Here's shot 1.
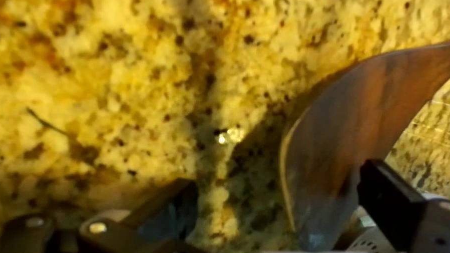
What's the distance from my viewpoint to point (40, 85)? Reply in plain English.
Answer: I'd estimate 10.4 cm.
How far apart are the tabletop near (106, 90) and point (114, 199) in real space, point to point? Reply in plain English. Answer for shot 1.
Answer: I'd say 4.0 cm.
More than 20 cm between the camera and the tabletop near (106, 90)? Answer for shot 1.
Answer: No
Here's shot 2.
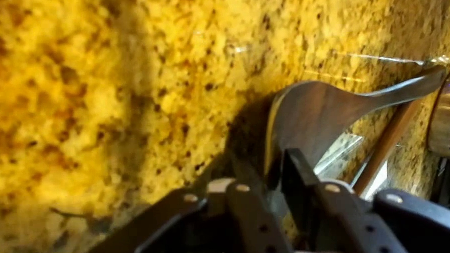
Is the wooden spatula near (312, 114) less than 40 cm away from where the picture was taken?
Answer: Yes
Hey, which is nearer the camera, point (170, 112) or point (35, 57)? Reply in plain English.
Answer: Point (35, 57) is the nearer one.
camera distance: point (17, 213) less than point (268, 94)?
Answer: Yes
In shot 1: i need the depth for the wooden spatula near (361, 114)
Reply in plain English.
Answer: Looks like 15.9 cm.
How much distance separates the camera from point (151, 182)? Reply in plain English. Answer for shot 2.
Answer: I'd say 14.7 cm.
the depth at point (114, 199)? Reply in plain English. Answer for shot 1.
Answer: Somewhere near 12.8 cm.
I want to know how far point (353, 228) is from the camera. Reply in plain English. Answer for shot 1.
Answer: I'd estimate 21.0 cm.
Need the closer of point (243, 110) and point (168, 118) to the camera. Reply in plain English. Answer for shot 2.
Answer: Pretty sure it's point (168, 118).
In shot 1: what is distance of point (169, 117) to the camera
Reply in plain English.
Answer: 13.0 cm, roughly.
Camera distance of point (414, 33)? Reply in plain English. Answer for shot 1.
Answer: Its depth is about 18.9 cm.
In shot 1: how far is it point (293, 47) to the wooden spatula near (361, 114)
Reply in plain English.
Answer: My estimate is 4.1 cm.
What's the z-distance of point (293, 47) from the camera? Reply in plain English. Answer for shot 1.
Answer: Looks like 15.1 cm.
